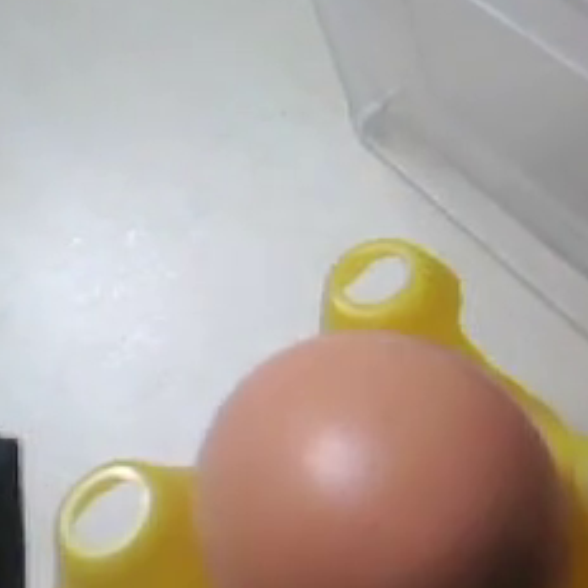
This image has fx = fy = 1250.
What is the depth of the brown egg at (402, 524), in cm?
13.5
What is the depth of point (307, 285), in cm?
23.2
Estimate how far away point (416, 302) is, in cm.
15.2
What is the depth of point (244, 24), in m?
0.28
